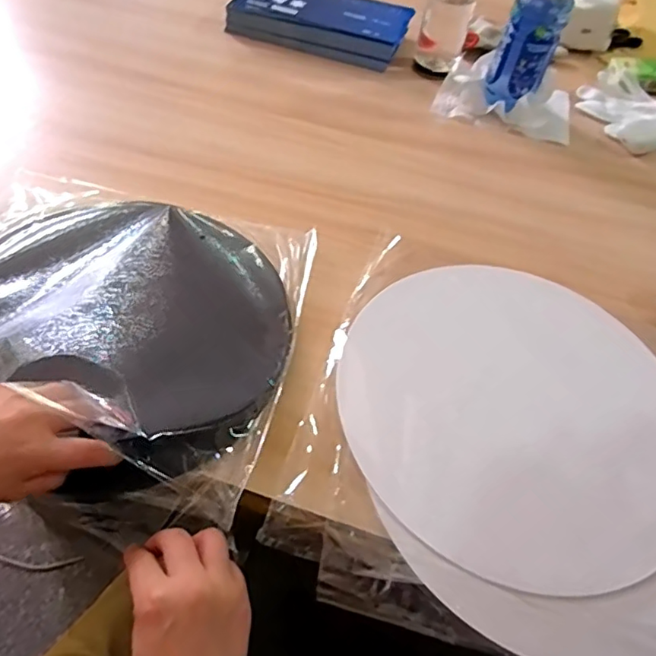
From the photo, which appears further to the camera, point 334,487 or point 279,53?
point 279,53

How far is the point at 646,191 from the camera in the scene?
710 mm

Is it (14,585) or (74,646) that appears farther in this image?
(14,585)

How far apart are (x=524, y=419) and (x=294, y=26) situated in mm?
657

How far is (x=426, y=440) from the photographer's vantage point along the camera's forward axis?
0.47 metres

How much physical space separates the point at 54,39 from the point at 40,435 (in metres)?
0.65

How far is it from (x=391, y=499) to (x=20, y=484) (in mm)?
262

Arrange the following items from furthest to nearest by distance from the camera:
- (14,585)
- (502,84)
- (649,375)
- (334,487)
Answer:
(14,585)
(502,84)
(649,375)
(334,487)

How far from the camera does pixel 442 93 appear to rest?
0.78 m

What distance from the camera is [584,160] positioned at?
28.93 inches

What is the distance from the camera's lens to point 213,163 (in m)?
0.66

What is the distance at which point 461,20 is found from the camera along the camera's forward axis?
76.6cm

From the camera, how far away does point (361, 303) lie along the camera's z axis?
54.4 cm

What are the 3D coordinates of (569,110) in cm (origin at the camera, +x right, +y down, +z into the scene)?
(34.5, -31.2, 80.0)

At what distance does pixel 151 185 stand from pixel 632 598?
0.59 m

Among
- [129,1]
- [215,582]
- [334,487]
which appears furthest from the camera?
[129,1]

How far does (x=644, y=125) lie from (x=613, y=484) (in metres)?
0.54

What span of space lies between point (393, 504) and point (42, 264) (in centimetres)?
38.0

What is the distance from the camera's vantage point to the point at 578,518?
0.44 metres

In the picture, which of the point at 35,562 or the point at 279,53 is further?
the point at 35,562

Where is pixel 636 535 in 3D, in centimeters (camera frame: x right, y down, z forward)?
(23.2, 15.6, 43.9)

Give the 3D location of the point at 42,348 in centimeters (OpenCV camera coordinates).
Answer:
(-21.1, 1.5, 40.1)

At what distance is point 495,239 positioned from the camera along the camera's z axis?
63.8 centimetres
